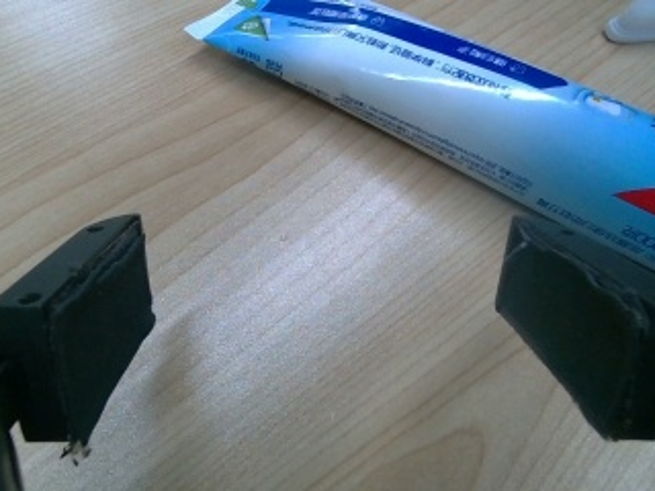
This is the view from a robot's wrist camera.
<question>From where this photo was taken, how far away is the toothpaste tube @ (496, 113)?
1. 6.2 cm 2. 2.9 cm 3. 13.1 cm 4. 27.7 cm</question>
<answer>3.</answer>
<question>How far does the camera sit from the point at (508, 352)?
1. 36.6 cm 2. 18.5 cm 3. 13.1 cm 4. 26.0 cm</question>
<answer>3.</answer>
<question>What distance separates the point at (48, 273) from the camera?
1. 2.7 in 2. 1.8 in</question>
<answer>1.</answer>
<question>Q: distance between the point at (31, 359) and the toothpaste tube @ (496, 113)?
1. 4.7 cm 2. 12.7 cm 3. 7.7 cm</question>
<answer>2.</answer>
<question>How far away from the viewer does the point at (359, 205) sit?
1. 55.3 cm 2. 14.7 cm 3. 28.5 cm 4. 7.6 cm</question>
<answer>2.</answer>
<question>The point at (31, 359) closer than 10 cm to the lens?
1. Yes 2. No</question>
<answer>1.</answer>
